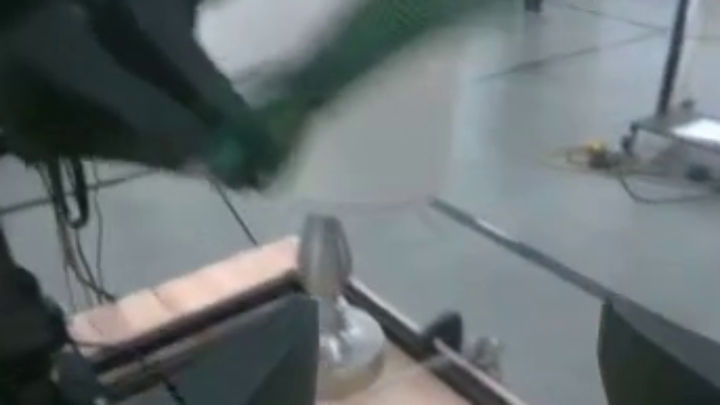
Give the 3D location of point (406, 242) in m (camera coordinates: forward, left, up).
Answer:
(2.762, -0.192, -0.163)

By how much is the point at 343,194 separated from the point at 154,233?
89.96 inches

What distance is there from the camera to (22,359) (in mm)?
640

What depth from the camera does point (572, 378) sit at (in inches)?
79.92

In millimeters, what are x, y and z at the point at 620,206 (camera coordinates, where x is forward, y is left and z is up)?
(2942, -1151, -20)

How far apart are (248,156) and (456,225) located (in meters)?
2.71

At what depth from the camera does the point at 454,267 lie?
2.59 m

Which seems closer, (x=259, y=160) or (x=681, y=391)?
(x=681, y=391)

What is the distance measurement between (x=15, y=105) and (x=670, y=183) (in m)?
3.35

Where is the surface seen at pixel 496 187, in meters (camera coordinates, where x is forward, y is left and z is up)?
(3.129, -0.636, 0.067)

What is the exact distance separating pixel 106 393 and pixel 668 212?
2.67 metres

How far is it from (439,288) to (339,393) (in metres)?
1.75

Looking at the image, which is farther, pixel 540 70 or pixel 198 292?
pixel 540 70

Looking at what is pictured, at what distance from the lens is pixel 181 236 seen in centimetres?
270.0

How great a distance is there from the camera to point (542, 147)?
3.52 metres

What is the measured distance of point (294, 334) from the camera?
9.1 centimetres

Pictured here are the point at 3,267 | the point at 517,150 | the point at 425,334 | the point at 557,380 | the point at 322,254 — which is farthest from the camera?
the point at 517,150

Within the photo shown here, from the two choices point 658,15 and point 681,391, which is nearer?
point 681,391

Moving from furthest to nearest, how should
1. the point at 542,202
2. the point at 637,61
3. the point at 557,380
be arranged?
the point at 637,61 → the point at 542,202 → the point at 557,380

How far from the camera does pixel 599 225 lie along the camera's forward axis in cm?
279.7

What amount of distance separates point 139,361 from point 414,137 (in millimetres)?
445

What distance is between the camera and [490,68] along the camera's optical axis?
4.76 metres

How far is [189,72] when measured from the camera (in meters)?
0.22
